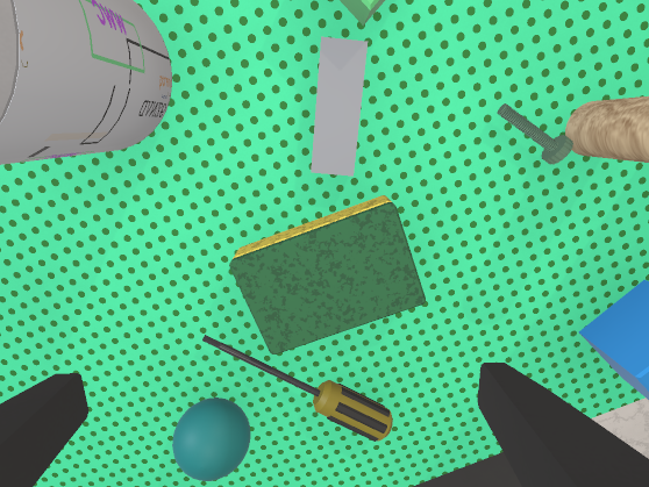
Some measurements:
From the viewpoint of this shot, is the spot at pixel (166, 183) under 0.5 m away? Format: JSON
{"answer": true}

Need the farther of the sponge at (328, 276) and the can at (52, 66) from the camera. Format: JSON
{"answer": "sponge"}

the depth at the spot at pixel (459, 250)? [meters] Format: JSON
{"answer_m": 0.220}

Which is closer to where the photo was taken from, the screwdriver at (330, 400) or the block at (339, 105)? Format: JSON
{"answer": "block"}

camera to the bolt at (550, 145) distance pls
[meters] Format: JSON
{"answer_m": 0.195}

